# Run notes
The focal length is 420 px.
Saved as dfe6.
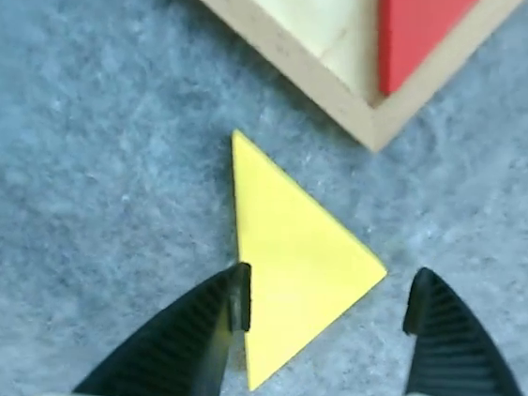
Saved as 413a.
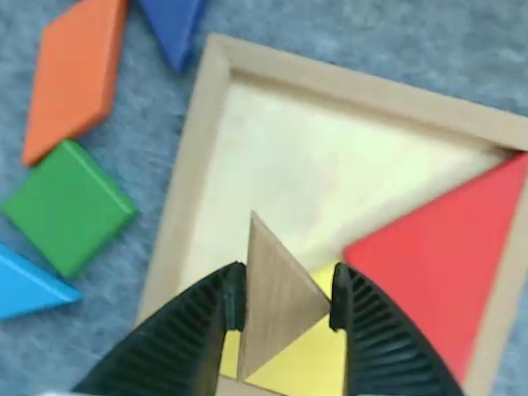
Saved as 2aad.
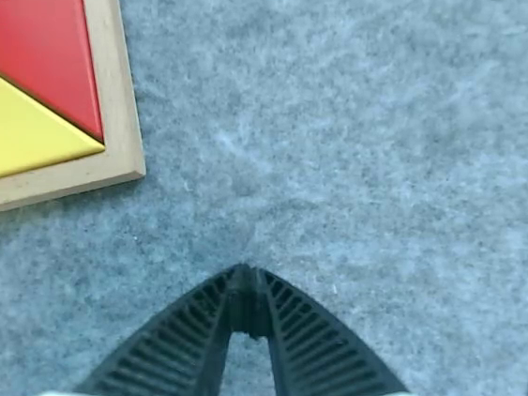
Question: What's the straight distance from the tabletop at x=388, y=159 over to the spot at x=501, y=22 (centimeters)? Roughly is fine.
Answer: 6 cm

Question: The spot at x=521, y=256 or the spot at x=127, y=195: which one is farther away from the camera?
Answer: the spot at x=127, y=195

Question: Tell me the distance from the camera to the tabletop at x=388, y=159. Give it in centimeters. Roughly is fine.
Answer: 13 cm

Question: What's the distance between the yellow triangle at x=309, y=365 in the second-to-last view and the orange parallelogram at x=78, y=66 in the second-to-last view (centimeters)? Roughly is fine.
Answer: 13 cm

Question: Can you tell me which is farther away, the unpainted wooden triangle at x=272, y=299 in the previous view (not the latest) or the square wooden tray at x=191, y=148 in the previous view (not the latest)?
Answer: the square wooden tray

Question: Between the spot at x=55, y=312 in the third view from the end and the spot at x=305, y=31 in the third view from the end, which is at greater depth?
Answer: the spot at x=55, y=312 in the third view from the end

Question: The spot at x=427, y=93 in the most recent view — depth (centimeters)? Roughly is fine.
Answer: 13 cm

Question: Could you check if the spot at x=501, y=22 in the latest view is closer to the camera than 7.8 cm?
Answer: no

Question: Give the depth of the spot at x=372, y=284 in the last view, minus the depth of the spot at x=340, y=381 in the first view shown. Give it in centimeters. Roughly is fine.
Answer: -3 cm

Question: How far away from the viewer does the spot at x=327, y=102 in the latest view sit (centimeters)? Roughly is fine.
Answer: 14 cm

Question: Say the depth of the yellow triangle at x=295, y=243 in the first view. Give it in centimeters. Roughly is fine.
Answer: 13 cm

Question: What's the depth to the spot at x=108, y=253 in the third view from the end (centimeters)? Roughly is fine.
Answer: 14 cm

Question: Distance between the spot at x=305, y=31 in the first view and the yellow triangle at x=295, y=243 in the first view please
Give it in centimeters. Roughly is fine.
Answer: 6 cm

